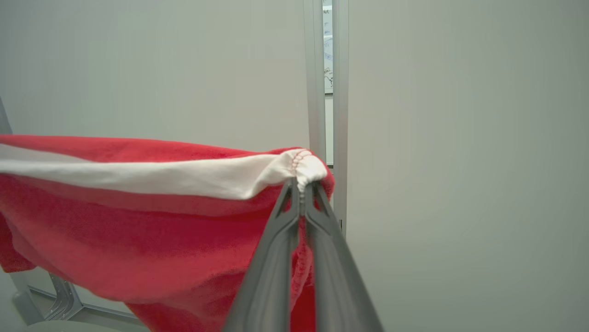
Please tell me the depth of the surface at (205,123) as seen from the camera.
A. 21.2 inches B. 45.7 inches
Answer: A
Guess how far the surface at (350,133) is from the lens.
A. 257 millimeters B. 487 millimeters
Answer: B
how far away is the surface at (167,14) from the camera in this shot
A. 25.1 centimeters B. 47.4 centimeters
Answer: B
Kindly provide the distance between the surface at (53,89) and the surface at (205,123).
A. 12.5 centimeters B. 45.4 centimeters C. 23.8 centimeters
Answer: B
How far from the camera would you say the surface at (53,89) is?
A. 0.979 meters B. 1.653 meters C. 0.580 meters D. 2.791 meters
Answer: C
